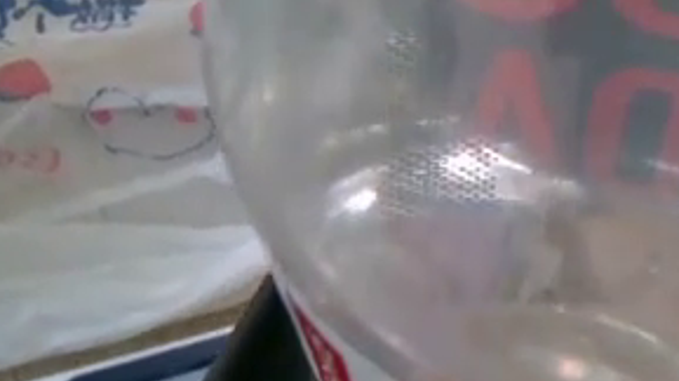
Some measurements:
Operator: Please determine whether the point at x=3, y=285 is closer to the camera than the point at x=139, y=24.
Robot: yes
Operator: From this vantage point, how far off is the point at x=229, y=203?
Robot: 45.1 centimeters
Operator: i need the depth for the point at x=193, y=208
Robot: 44.1 centimeters
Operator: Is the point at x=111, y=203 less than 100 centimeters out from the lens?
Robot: yes
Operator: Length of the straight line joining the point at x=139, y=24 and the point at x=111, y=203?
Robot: 9.7 centimeters
